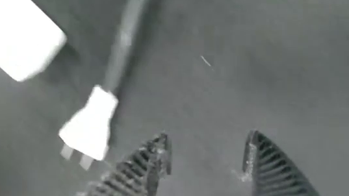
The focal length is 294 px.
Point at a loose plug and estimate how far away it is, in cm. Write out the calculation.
Pixel: (88, 126)
Opposite edges: (72, 116), (109, 138)
Apparent size = √((109 - 72)² + (138 - 116)²) = 43 px
Physical size ≈ 2.5 cm
Depth = focal length × physical size / apparent size = 294 × 2.5 / 43 = 17.1 cm
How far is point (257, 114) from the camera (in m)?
0.172
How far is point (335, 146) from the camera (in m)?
0.179
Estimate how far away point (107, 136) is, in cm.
18.2
